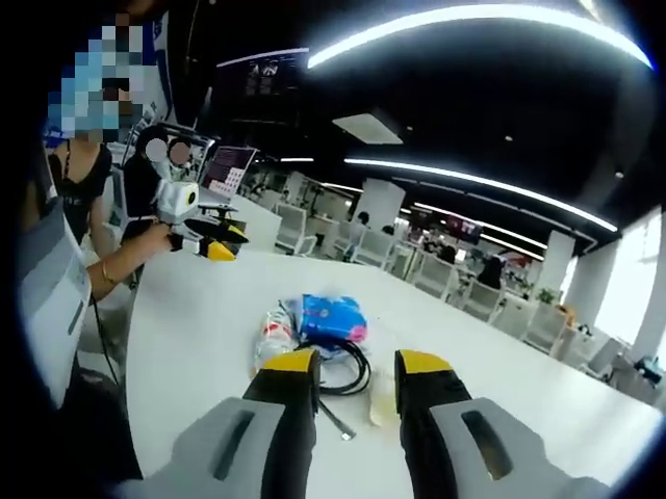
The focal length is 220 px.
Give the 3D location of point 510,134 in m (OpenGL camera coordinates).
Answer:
(2.041, 1.516, -1.949)

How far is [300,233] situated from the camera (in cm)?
257.2

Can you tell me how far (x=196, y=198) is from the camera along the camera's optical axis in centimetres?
31.4

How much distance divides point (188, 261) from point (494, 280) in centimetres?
278.5

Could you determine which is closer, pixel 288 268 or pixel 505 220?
pixel 288 268

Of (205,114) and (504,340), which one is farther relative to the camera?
(205,114)

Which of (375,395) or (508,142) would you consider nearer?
(375,395)

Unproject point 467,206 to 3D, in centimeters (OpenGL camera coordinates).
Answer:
(269.9, 108.2, -448.6)

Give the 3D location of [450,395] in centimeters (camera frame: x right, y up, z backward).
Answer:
(3.8, -5.5, -6.6)

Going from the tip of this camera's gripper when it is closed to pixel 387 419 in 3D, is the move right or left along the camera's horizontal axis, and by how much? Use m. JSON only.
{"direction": "right", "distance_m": 0.042}

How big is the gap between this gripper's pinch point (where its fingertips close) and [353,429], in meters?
0.200

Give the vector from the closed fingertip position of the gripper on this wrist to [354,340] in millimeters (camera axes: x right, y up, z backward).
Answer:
(-3, -117, -286)

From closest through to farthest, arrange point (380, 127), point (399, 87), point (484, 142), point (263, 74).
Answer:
point (263, 74) → point (399, 87) → point (484, 142) → point (380, 127)

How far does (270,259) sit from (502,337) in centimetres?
107.0

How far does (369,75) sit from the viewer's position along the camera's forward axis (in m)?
2.063

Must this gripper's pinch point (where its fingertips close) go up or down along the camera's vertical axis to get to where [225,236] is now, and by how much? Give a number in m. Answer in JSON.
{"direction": "up", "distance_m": 0.086}

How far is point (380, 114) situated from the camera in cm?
279.4

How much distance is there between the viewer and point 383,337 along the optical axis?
52.3cm

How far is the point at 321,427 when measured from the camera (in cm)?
21.2

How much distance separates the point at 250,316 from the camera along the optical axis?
407mm

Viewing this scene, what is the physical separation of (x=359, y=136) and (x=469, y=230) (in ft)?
8.396

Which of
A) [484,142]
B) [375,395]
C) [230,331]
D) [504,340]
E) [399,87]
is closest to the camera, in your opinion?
[375,395]

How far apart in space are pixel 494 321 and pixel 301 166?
5189 mm

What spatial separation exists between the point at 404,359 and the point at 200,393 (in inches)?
10.15

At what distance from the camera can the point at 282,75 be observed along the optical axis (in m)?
0.635

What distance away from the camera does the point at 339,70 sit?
209.5 cm

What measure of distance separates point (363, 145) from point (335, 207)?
155.7 cm
